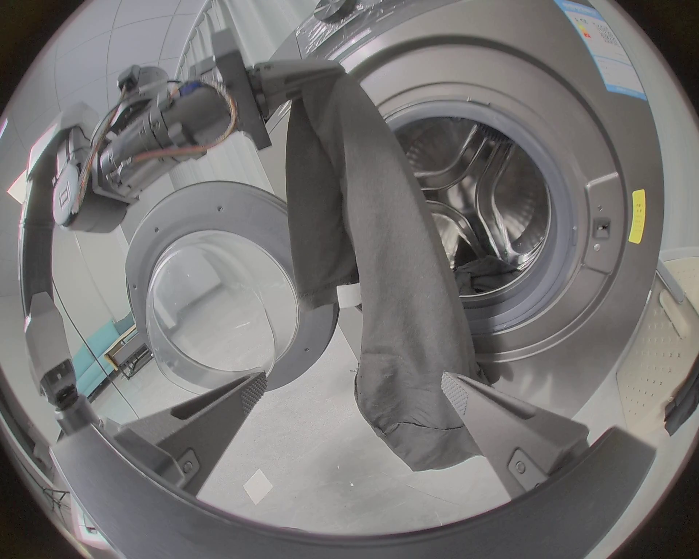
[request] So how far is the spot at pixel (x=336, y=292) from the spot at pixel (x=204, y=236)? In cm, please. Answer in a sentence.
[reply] I get 25.3 centimetres.
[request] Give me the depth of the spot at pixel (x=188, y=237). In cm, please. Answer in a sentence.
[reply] That's 25.3 centimetres.
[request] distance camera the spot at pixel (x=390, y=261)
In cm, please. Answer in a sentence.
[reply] The spot at pixel (x=390, y=261) sits about 15.1 centimetres away.
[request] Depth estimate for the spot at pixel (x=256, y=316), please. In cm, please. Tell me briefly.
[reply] Depth: 32.9 centimetres.
